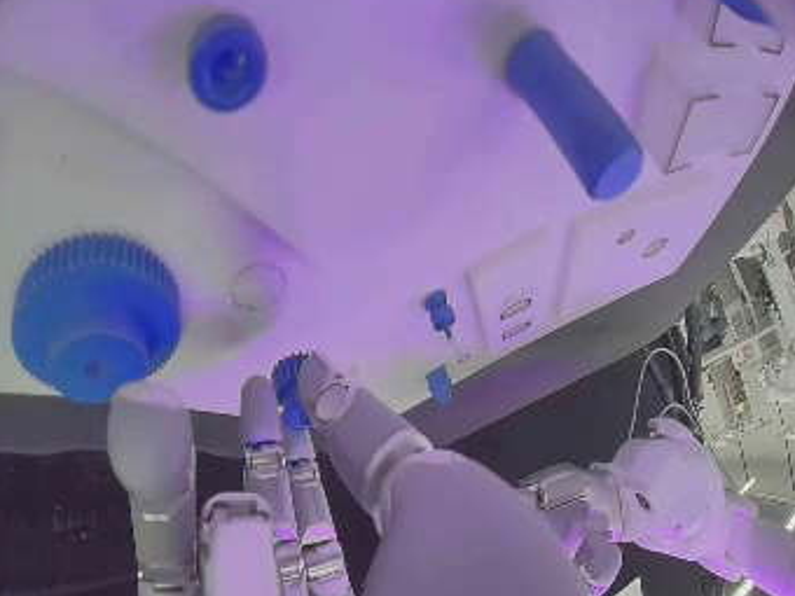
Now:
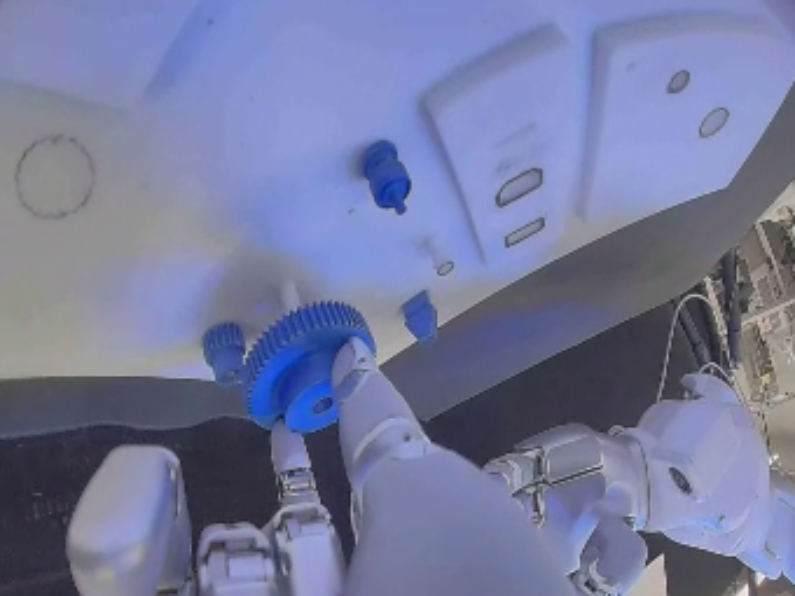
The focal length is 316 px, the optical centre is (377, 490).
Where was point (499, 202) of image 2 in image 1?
[502, 317]
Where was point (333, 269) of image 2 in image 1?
[390, 356]
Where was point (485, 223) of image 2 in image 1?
[491, 329]
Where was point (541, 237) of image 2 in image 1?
[527, 330]
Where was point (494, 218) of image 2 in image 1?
[498, 326]
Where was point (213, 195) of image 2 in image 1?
[341, 315]
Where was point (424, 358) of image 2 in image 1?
[438, 408]
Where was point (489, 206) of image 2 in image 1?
[496, 320]
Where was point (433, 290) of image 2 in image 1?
[450, 366]
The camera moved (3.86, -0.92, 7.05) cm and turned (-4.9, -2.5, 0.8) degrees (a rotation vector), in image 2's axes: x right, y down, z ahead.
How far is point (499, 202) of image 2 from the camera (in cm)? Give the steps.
Match in image 1: (502, 317)
Lens distortion: too large to triangulate
Depth ≈ 11.4 cm
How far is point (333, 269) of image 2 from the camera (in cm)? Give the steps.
Match in image 1: (390, 356)
Lens distortion: too large to triangulate
Depth ≈ 13.8 cm
